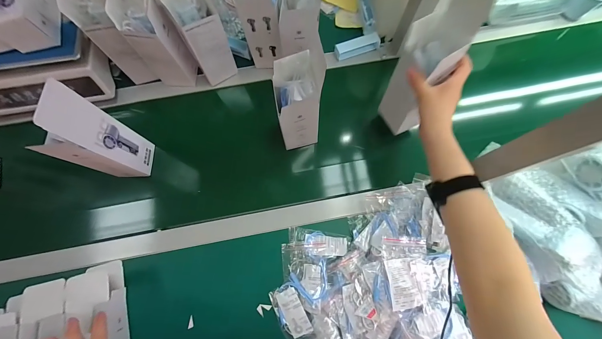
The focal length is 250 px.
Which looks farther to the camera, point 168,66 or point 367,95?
point 367,95

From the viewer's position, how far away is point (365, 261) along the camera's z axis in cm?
46.4

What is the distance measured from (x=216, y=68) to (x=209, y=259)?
1.338ft

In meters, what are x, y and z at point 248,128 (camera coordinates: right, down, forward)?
(-0.164, -0.128, 0.793)

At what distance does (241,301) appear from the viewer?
501 mm

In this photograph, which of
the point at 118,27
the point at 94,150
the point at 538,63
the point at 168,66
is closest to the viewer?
the point at 94,150

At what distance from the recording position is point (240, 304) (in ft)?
1.63

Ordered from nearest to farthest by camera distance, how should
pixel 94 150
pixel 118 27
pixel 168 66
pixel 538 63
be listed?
pixel 94 150 → pixel 118 27 → pixel 168 66 → pixel 538 63

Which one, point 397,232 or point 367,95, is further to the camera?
point 367,95

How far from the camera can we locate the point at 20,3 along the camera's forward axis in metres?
0.44

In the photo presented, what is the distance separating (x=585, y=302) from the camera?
0.40 meters

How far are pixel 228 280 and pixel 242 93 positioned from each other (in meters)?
0.49

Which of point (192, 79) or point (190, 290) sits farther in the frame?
point (192, 79)

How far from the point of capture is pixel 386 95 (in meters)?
0.50

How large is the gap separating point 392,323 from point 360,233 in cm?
15.5

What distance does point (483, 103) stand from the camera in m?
0.92

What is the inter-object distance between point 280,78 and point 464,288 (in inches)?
14.85

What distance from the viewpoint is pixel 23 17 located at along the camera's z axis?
431 mm

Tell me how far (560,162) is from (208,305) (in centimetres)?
69.7

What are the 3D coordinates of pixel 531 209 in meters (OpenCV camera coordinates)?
(0.391, 0.067, 0.430)

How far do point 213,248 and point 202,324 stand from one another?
135mm

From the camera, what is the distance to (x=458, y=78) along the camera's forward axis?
0.37m

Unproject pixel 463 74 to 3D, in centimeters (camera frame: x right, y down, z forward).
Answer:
(23.9, -14.0, 37.3)
